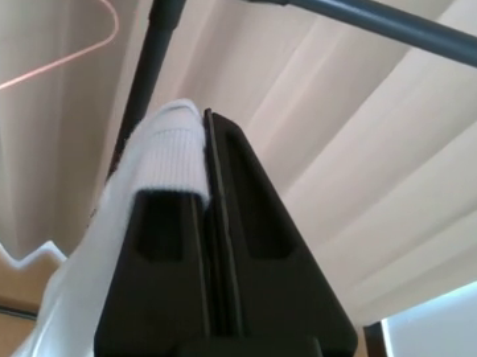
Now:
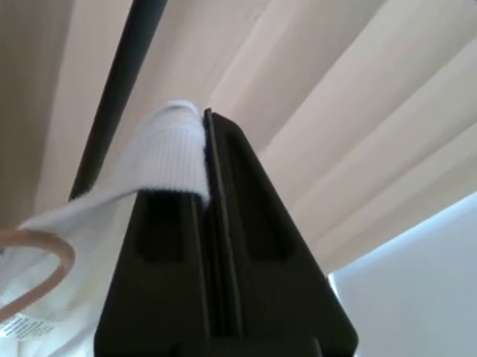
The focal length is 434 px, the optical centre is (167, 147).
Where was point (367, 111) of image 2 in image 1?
[412, 148]
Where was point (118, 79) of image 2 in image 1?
[136, 100]
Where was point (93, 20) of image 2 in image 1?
hidden
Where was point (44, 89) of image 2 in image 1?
[102, 101]
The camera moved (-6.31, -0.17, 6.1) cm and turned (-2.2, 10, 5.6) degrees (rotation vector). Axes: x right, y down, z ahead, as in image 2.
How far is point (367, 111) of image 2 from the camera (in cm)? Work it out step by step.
Same point in image 1: (412, 148)
Lens distortion: small
With the camera's turn undone = (412, 148) rotated by (2.2, -10, -5.6) degrees = (319, 113)
Parallax in x = 319 - 367 = -48 px
Pixels from centre = 319 - 167 = 152 px
Depth = (focal length * move right - pixels from centre * move ahead) / parallax = (434 * (-6.31) - 152 * 6.1) / (-48) = (-2738.54 - 927.2) / (-48) = -3665.74 / (-48) = 76.4 cm
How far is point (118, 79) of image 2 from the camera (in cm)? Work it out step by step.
Same point in image 1: (136, 100)
Lens distortion: small
With the camera's turn undone = (136, 100) rotated by (2.2, -10, -5.6) degrees = (52, 89)
Parallax in x = 52 - 118 = -66 px
Pixels from centre = 52 - 167 = -115 px
Depth = (focal length * move right - pixels from centre * move ahead) / parallax = (434 * (-6.31) - (-115) * 6.1) / (-66) = (-2738.54 - (-701.5)) / (-66) = -2037.04 / (-66) = 30.9 cm
